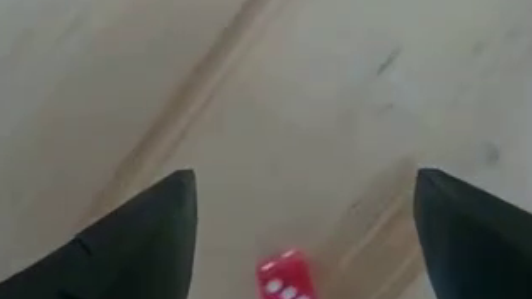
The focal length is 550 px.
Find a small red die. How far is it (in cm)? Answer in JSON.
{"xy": [286, 291], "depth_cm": 15.1}
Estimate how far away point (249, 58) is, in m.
0.154
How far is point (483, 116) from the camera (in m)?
0.158
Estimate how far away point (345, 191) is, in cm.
15.5
